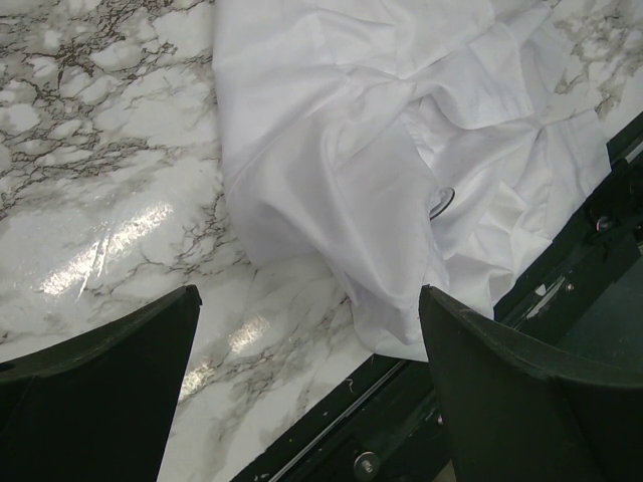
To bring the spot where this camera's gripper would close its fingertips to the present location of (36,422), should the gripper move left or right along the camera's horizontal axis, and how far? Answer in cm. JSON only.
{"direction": "left", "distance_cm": 4.3}

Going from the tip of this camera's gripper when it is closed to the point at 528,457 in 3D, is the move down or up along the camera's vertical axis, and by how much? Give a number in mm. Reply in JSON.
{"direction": "down", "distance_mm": 20}

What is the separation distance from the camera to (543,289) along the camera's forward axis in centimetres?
49.1

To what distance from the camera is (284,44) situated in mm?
349

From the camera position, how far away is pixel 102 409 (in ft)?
0.282

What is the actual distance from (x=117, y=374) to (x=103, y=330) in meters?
0.013

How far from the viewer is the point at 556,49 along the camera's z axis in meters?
0.486

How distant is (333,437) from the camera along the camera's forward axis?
40.3 centimetres

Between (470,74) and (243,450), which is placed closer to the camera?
(243,450)

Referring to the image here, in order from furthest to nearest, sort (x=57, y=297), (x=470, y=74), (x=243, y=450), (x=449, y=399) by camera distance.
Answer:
(x=470, y=74)
(x=243, y=450)
(x=57, y=297)
(x=449, y=399)

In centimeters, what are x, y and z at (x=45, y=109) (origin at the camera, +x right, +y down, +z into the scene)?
(-22.6, -11.0, 31.6)

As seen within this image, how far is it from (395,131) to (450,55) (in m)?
0.129

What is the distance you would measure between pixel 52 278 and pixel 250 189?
7.14 inches

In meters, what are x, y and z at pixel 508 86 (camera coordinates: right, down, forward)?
(0.199, -0.171, 0.420)

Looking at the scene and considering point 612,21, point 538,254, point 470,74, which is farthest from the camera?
point 612,21

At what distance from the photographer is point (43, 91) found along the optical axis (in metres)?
0.315

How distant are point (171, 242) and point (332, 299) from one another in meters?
0.163

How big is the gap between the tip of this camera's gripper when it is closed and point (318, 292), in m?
0.246

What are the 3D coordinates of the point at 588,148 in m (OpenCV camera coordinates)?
(0.345, -0.128, 0.508)

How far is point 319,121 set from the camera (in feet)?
0.983

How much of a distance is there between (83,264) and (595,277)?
594 millimetres

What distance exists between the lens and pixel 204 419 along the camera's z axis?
359 millimetres

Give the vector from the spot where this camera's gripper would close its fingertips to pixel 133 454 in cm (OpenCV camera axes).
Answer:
(-4.2, 3.5, -5.0)

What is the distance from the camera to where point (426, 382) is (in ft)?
1.436

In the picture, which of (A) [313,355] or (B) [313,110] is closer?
(B) [313,110]

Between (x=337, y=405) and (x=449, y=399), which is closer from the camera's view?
(x=449, y=399)
